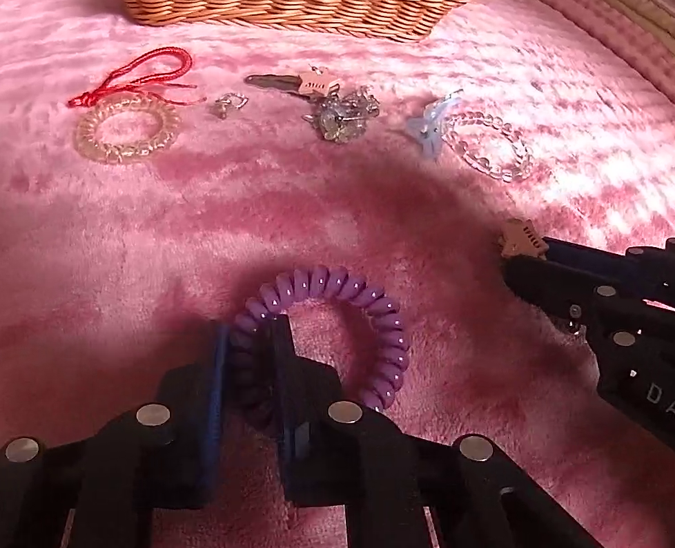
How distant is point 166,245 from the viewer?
0.139 m

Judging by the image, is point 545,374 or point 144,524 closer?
point 144,524

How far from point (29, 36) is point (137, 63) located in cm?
11.8

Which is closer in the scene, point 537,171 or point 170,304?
point 170,304

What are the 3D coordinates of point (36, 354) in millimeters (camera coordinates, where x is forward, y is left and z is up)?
(104, 89, -27)

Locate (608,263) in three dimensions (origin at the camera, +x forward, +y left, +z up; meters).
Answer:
(0.145, -0.109, 0.001)

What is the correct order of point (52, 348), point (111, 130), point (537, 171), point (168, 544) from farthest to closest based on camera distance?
point (537, 171) > point (111, 130) > point (52, 348) > point (168, 544)

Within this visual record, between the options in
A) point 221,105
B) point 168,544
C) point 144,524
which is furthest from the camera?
point 221,105

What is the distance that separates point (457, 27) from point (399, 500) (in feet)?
1.401

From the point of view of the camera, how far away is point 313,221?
0.162 metres

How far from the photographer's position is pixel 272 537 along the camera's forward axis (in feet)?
0.311

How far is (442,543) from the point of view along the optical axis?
0.202 feet

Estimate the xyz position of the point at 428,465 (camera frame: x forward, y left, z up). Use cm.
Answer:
(7.1, -1.8, -3.5)

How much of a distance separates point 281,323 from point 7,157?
0.150 meters

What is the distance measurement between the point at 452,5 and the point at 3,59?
330 millimetres

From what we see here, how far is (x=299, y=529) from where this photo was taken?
0.098m

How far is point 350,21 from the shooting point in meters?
0.284

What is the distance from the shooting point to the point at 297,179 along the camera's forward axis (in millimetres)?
174

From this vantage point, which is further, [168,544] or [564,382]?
[564,382]

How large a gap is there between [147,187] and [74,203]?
0.030m

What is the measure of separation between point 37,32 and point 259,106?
20.5 cm

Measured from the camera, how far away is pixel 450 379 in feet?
0.437

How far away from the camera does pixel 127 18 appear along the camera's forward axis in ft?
0.821
